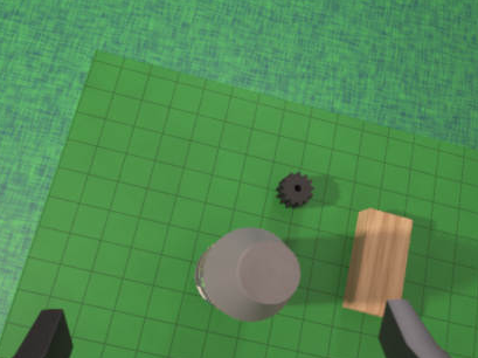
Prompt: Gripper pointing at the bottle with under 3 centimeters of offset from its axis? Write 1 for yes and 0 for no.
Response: 0

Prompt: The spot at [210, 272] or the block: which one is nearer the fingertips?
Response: the spot at [210, 272]

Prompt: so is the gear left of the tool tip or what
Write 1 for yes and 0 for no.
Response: 0

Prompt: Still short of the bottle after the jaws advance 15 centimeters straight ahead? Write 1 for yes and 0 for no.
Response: 0

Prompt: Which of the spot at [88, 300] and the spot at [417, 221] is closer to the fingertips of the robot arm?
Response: the spot at [88, 300]

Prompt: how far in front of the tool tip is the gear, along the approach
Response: 23.2 centimeters

